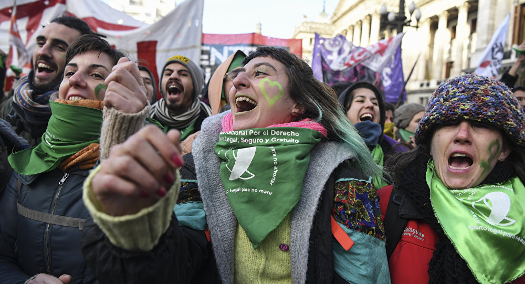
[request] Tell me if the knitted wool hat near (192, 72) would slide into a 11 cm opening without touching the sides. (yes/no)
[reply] No.
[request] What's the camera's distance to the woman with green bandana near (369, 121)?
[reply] I'd say 171.8 cm.
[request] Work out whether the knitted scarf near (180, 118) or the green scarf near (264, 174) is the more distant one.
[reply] Farther: the knitted scarf
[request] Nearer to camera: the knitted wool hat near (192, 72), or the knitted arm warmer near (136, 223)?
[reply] The nearer one is the knitted arm warmer.
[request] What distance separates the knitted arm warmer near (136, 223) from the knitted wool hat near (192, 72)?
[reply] Roughly 138.2 cm.
